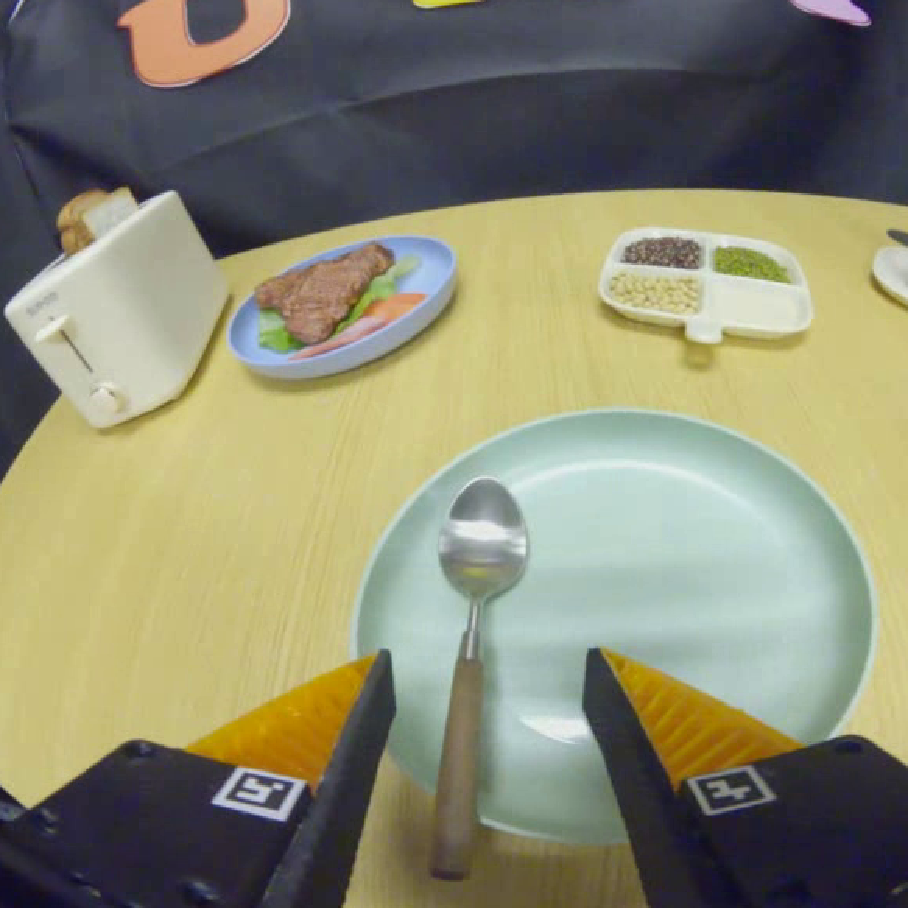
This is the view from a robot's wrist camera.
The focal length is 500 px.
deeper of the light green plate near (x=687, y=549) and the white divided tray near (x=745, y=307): The white divided tray.
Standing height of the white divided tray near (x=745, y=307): 2 centimetres.
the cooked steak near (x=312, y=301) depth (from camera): 37 centimetres.
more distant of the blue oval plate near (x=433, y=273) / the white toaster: The blue oval plate.
